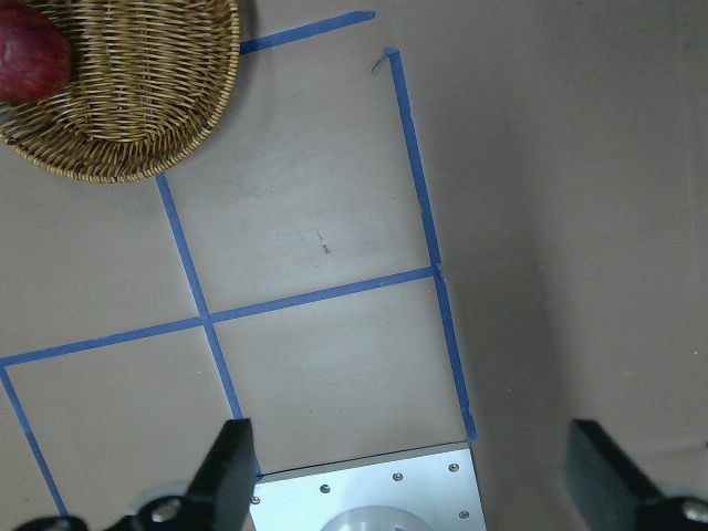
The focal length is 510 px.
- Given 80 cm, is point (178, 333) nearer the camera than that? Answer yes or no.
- Yes.
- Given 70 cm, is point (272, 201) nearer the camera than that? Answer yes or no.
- Yes.
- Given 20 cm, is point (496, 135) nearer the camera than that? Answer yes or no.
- No.
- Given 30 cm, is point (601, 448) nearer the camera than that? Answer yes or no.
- Yes.
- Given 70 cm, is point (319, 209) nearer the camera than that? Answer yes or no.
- Yes.
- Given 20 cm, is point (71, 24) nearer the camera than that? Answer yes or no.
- No.
